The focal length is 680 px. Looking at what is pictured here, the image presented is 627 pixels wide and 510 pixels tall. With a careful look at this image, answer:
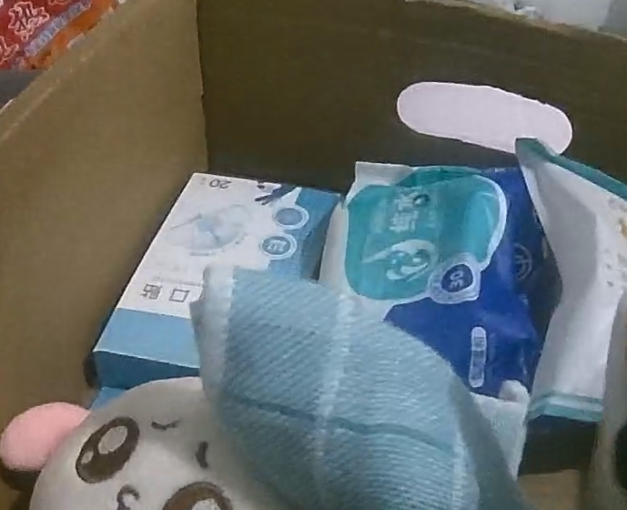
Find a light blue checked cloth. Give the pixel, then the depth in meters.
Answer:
(345,414), 0.107 meters

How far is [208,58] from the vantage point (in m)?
0.30

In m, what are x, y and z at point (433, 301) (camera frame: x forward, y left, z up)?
(0.217, -0.039, -0.015)

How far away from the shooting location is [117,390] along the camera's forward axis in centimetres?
24.1

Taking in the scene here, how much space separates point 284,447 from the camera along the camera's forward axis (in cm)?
11.0

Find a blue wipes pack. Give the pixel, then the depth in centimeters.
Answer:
[445, 260], 22.9 centimeters

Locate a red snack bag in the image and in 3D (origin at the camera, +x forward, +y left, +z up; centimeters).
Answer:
[1, 4], at (107.2, 57.3, 47.2)

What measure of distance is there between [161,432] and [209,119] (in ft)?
0.66

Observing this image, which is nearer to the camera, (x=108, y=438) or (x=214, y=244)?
(x=108, y=438)

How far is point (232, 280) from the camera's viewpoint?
0.379ft

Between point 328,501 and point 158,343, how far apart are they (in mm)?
141

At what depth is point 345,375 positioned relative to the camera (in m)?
0.11

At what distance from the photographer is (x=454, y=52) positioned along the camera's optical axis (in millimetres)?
278

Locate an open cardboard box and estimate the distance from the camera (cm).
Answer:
(509, 32), 26.6 cm

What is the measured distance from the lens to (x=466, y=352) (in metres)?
0.20

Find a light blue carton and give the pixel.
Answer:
[208, 269]

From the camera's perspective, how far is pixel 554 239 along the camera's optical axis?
0.769ft

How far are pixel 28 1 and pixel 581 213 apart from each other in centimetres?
116.8

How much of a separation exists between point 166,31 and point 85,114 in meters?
0.07

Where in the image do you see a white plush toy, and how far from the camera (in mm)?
(146, 496), 143 mm

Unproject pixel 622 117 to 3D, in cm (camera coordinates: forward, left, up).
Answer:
(26.8, -13.1, 6.4)

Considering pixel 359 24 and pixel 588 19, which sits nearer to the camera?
pixel 359 24
